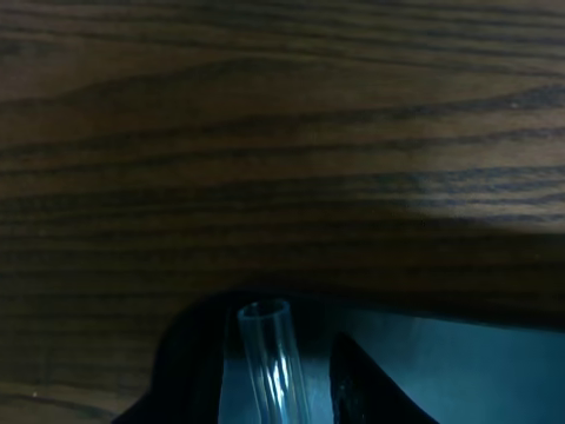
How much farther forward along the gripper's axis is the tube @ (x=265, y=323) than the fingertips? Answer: 2.5 centimetres
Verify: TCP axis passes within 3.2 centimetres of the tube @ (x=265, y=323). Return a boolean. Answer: True
